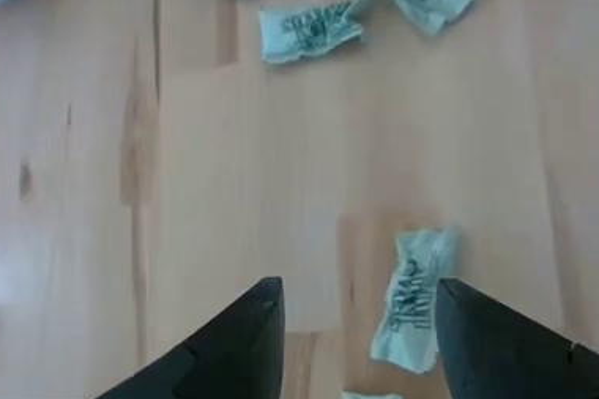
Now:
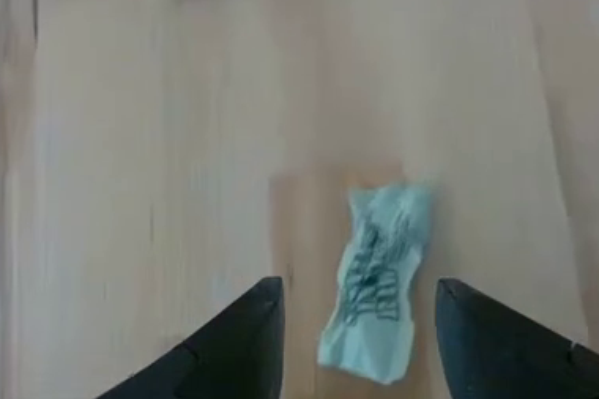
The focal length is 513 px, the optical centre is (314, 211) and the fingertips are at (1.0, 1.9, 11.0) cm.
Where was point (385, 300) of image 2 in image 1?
[421, 314]
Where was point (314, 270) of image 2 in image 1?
[368, 290]
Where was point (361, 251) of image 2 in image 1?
[404, 278]
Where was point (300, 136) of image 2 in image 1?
[360, 188]
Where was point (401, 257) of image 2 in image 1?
[433, 284]
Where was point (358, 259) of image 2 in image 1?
[401, 284]
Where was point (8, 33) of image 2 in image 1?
[137, 97]
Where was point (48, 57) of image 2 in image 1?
[169, 119]
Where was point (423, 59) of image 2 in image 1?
[453, 133]
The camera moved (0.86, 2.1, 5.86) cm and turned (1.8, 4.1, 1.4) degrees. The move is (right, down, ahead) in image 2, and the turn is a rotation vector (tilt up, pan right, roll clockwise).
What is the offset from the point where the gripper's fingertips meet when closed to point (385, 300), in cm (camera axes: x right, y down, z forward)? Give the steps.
Same point in image 1: (421, 314)
Lens distortion: small
Corrected for the turn = (421, 314) rotated by (-1.8, -4.1, -1.4) degrees = (386, 327)
Parallax in y = 327 − 300 = 27 px
Pixels from centre = 327 − 211 = 116 px
Depth = (focal length × move down − pixels from centre × move ahead) ÷ parallax = (513 × 2.1 − 116 × 5.86) ÷ 27 = (1077.3 − 679.76) ÷ 27 = 397.54 ÷ 27 = 14.7 cm
Right of the camera = (x − centre x) × depth ÷ focal length = (385 − 314) × 14.7 ÷ 513 = 2.0 cm
Down from the camera = (y − centre y) × depth ÷ focal length = (300 − 211) × 14.7 ÷ 513 = 2.6 cm
Offset = (right, down, depth) − fingertips = (2.0, 2.6, 14.7) − (1.0, 1.9, 11.0) = (1.0, 0.7, 3.7) cm
Between the fingers? no
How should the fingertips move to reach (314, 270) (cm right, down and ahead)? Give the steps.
Same point in image 1: (368, 290)
Lens distortion: small
Corrected for the turn = (368, 290) rotated by (-1.8, -4.1, -1.4) degrees = (333, 305)
Parallax in y = 305 − 270 = 35 px
Pixels from centre = 305 − 211 = 94 px
Depth = (focal length × move down − pixels from centre × move ahead) ÷ parallax = (513 × 2.1 − 94 × 5.86) ÷ 35 = (1077.3 − 550.84) ÷ 35 = 526.46 ÷ 35 = 15.0 cm
Right of the camera = (x − centre x) × depth ÷ focal length = (314 − 314) × 15.0 ÷ 513 = 0.0 cm
Down from the camera = (y − centre y) × depth ÷ focal length = (270 − 211) × 15.0 ÷ 513 = 1.7 cm
Offset = (right, down, depth) − fingertips = (0.0, 1.7, 15.0) − (1.0, 1.9, 11.0) = (-1.0, -0.2, 4.0) cm
Between the fingers? no
